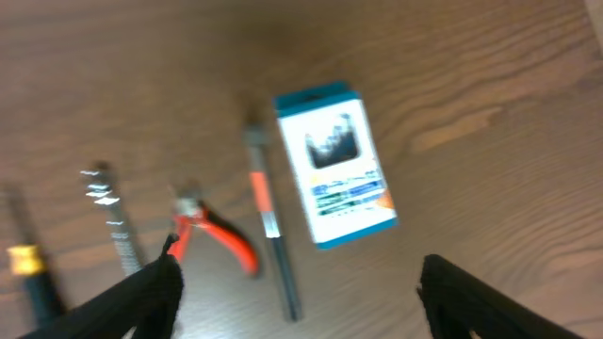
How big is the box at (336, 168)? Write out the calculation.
Actual span: about 14.9 cm
Edge pixels: (313, 89), (357, 238)
Apparent span = sqrt((357 - 313)^2 + (238 - 89)^2) = 155 px
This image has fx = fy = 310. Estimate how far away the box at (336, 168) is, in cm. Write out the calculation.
Depth = focal length * actual span / apparent span = 310 * 14.9 / 155 = 29.8 cm
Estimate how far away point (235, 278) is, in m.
0.280
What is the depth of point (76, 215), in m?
0.264
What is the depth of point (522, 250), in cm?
32.6
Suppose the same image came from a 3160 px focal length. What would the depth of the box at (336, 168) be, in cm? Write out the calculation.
Depth = focal length * actual span / apparent span = 3160 * 14.9 / 155 = 303.8 cm
